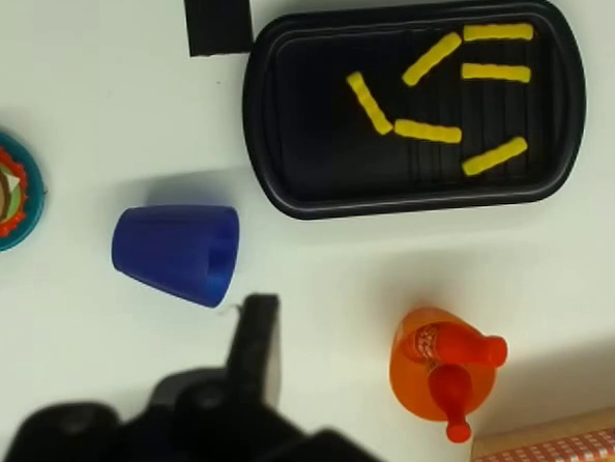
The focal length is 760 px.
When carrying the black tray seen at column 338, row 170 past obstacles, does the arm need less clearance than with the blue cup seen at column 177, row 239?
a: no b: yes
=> a
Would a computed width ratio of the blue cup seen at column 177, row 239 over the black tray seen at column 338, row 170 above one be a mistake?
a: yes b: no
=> a
